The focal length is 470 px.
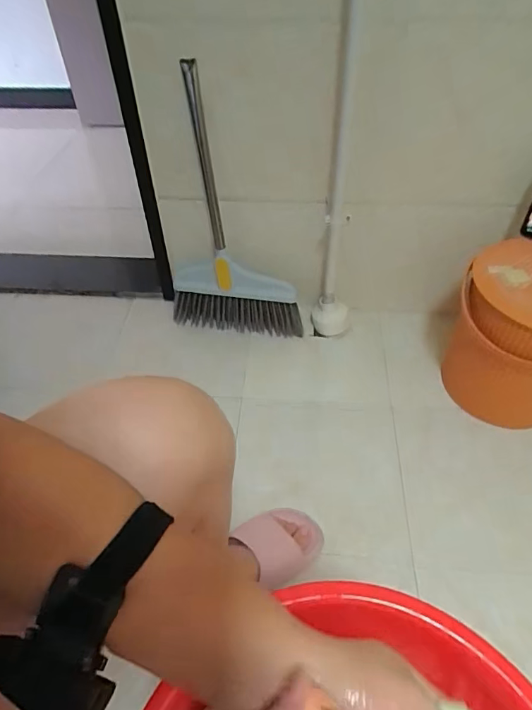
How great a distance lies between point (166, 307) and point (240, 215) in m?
0.323

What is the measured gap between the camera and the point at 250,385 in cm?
100.9

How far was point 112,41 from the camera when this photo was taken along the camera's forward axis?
847 mm

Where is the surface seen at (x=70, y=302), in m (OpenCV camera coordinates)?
(-0.480, -0.129, 1.154)

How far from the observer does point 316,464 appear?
2.806ft

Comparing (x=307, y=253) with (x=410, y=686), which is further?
(x=307, y=253)

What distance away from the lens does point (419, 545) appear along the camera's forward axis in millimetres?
736

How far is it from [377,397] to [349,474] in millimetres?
198

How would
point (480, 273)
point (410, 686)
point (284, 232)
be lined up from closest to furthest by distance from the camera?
point (410, 686), point (480, 273), point (284, 232)

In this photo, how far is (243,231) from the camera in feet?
3.298

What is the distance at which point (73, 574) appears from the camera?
0.792 ft

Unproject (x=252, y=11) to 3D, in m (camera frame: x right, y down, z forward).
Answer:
(-0.022, -0.558, 0.763)

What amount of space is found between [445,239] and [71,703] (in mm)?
965

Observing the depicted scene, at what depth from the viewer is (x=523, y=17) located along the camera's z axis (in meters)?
0.714

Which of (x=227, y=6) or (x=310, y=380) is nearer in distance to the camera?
(x=227, y=6)

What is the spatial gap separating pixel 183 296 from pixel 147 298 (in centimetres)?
13.7

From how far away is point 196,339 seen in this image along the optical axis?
108.8 centimetres

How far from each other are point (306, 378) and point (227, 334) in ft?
0.712

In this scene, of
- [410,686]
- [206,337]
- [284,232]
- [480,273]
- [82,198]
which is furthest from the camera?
[82,198]

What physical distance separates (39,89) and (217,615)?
196.2 cm

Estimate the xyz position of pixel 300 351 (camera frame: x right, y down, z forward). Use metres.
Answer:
(0.077, -0.007, 1.052)

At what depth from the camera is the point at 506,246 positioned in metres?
0.839

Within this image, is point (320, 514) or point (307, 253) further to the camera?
point (307, 253)
